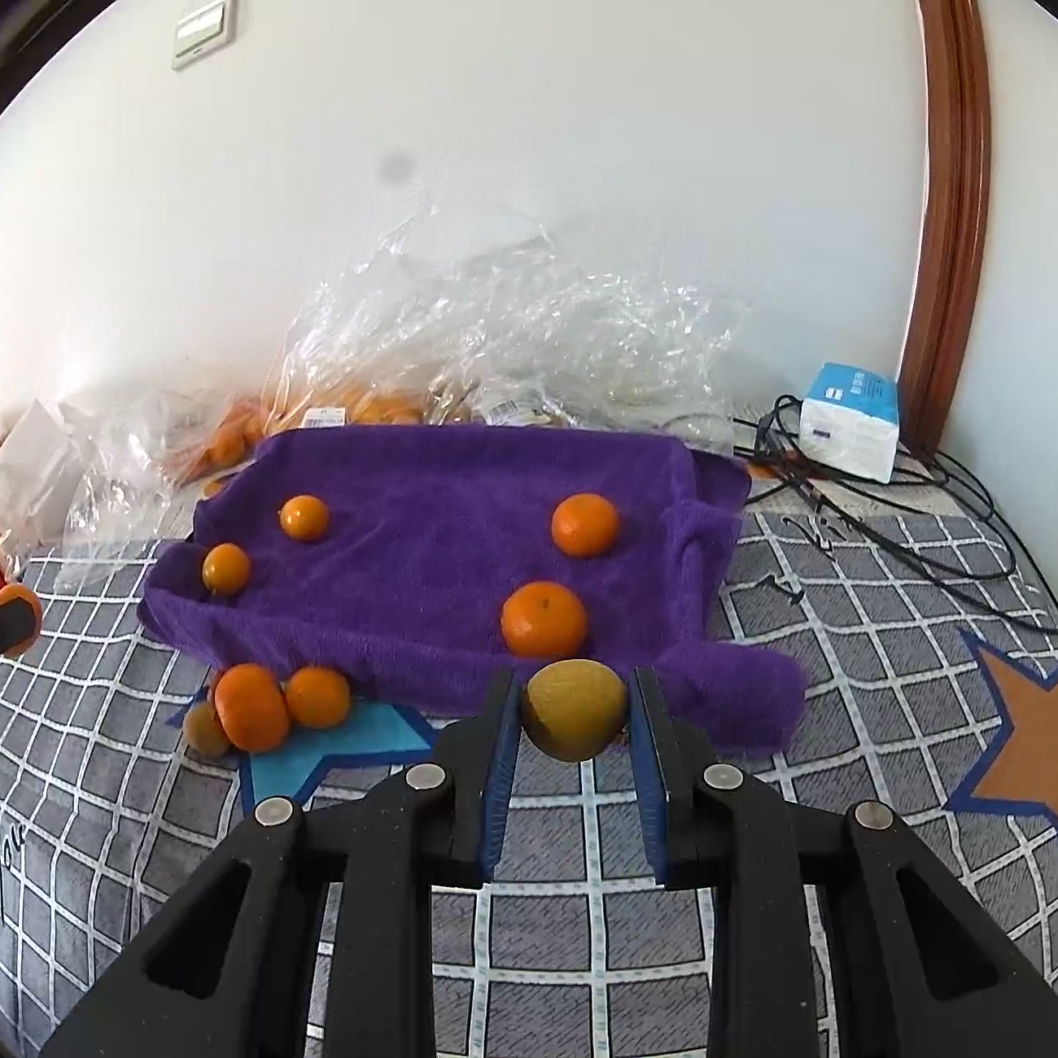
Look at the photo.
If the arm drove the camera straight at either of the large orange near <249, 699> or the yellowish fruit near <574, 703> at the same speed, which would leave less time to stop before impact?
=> the yellowish fruit
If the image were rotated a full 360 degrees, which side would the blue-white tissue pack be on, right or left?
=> right
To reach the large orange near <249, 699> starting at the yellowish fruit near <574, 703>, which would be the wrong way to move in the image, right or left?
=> right
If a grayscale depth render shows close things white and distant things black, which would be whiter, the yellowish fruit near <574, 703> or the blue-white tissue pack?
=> the yellowish fruit
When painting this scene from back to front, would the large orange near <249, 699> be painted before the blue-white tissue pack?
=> no
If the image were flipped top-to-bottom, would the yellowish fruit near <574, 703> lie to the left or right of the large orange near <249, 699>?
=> right
